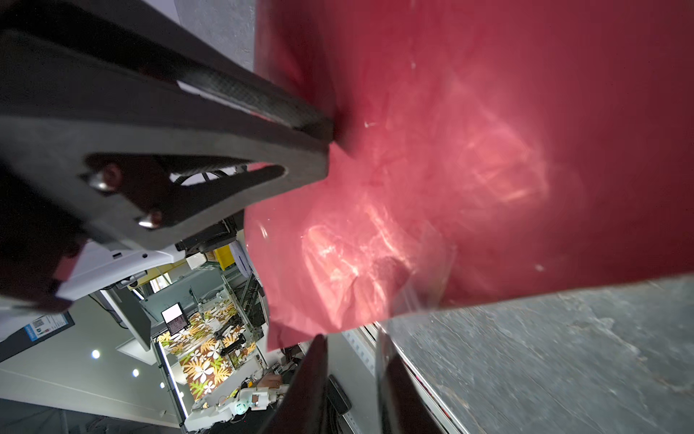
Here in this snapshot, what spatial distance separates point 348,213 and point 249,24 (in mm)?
262

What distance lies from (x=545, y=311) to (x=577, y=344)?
2.0cm

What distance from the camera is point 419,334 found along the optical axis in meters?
0.241

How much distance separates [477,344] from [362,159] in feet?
0.581

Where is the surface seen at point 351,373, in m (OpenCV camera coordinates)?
(0.001, 0.295, 0.467)

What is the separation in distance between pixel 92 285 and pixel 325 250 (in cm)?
33.8

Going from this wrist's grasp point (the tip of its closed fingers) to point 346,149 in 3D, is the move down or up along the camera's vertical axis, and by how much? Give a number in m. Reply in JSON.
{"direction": "up", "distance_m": 0.072}

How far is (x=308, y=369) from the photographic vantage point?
0.260 feet

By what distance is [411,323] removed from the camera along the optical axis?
0.242m

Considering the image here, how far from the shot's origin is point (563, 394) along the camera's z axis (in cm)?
14.8

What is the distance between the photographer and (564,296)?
0.413 feet

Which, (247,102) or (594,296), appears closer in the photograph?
(247,102)

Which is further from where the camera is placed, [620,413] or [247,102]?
[620,413]

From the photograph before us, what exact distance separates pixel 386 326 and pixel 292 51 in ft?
0.899

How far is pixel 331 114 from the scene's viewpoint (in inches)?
3.55

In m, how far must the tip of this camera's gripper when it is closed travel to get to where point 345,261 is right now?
0.034

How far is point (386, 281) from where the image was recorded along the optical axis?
99 mm

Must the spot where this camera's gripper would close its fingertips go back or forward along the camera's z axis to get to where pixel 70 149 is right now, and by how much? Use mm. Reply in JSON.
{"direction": "back", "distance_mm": 39}

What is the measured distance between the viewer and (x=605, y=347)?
12.0cm

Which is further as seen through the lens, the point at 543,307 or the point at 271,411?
the point at 543,307

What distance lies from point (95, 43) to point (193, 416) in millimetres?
981

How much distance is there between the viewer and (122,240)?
0.086 m

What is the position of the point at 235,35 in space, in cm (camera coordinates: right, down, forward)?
(-13.8, -19.4, 29.0)

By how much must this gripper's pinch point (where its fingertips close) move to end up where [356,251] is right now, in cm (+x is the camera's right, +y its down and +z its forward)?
(0.4, -3.3, 1.2)

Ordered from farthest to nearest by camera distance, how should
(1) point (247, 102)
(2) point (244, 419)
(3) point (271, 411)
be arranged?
1. (2) point (244, 419)
2. (1) point (247, 102)
3. (3) point (271, 411)

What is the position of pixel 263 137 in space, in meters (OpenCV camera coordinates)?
(-0.026, -0.020, 0.072)

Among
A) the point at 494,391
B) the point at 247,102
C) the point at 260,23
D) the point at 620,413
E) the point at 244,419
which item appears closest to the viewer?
the point at 247,102
